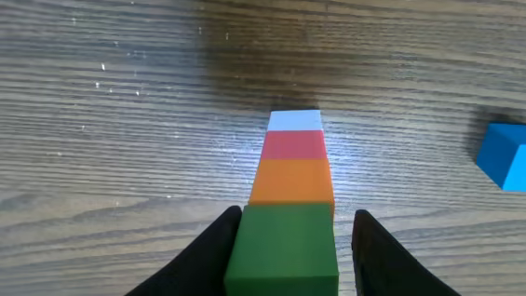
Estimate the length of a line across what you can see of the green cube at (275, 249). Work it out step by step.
Real size ≈ 2.5 cm
Opposite edges: (233, 249), (335, 249)
Apparent size = 335 − 233 = 102 px
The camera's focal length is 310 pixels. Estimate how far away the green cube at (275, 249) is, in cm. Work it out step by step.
Distance from the camera = focal length × real size ÷ apparent size = 310 × 2.5 ÷ 102 = 7.6 cm
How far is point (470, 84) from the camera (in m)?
0.155
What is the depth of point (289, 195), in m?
0.093
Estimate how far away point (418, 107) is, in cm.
16.0
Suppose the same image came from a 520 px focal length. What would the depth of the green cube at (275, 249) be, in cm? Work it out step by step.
Distance from the camera = focal length × real size ÷ apparent size = 520 × 2.5 ÷ 102 = 12.7 cm
